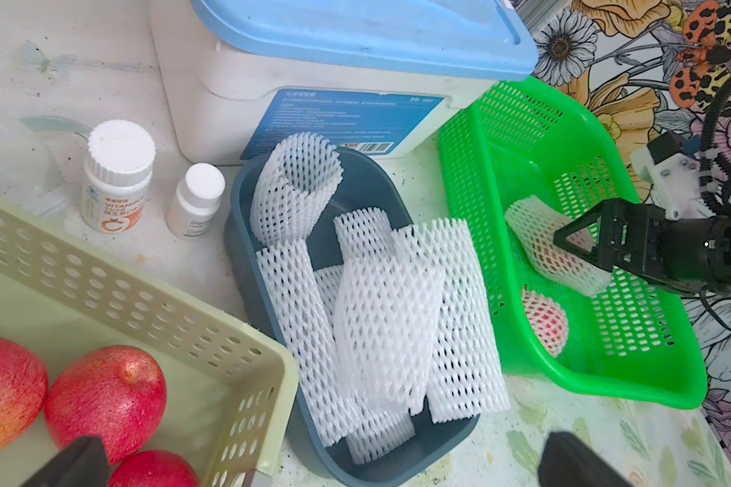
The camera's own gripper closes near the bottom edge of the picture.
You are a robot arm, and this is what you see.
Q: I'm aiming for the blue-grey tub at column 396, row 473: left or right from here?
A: I'm going with right.
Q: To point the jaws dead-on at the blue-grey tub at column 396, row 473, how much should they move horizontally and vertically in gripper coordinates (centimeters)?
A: It's 4.4 centimeters right and 18.8 centimeters down.
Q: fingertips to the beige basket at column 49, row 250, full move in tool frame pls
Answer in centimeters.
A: You'd move 16.1 centimeters left, 4.9 centimeters down and 15.8 centimeters forward.
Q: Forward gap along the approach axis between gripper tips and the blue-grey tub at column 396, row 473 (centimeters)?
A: Estimated 12.6 centimeters.
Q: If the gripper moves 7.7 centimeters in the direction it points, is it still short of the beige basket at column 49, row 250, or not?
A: Yes
